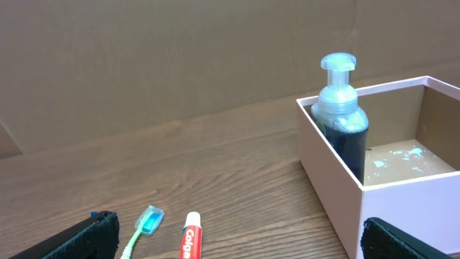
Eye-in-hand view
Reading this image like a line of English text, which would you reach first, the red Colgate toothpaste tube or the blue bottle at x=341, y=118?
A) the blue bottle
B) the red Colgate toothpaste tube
B
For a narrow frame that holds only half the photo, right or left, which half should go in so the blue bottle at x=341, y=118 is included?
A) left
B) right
B
